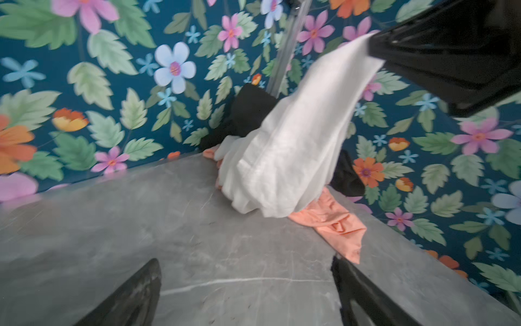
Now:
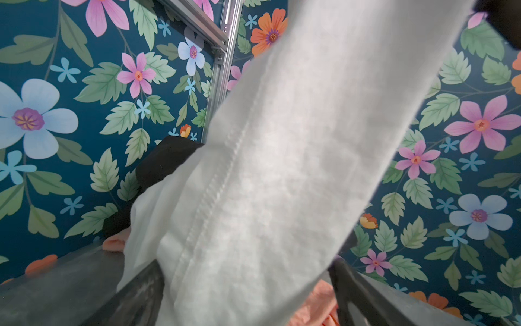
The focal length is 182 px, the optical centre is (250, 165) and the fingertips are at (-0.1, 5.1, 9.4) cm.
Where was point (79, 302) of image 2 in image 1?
[195, 176]
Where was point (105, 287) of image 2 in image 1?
[207, 174]
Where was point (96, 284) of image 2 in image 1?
[201, 171]
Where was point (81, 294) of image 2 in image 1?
[196, 174]
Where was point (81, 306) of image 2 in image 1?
[197, 178]
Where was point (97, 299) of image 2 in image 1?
[204, 177]
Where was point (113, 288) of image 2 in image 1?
[212, 175]
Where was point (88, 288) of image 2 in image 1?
[198, 172]
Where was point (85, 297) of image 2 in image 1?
[198, 175]
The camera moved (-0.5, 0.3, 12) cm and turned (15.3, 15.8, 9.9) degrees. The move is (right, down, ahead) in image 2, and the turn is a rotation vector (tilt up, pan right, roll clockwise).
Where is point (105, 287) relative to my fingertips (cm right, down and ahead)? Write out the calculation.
Match in image 1: (207, 174)
Lens distortion: small
With the camera's turn undone = (207, 174) rotated by (-15.3, -15.8, -9.9) degrees = (151, 243)
Disparity in x = 151 - 105 = 46 px
Pixels from centre = 151 - 250 = -99 px
Depth = (focal length · move right - pixels from centre · move ahead) / disparity = (182 · (-0.5) - (-99) · 12) / 46 = (-91 - (-1188)) / 46 = 1097 / 46 = 23.8 cm
Right of the camera ≈ -18.9 cm
Down from the camera ≈ 14.9 cm
From the fingertips = (right, down, depth) - fingertips = (-18.9, 14.9, 23.8) - (-0.1, 5.1, 9.4) = (-18.8, 9.8, 14.4) cm
Between the fingers? no
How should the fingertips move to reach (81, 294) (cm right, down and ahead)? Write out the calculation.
Match in image 1: (196, 174)
Lens distortion: small
With the camera's turn undone = (196, 174) rotated by (-15.3, -15.8, -9.9) degrees = (137, 246)
Disparity in x = 137 - 81 = 56 px
Pixels from centre = 137 - 250 = -113 px
Depth = (focal length · move right - pixels from centre · move ahead) / disparity = (182 · (-0.5) - (-113) · 12) / 56 = (-91 - (-1356)) / 56 = 1265 / 56 = 22.6 cm
Right of the camera ≈ -21.0 cm
Down from the camera ≈ 15.0 cm
From the fingertips = (right, down, depth) - fingertips = (-21.0, 15.0, 22.6) - (-0.1, 5.1, 9.4) = (-20.9, 9.9, 13.2) cm
Between the fingers? no
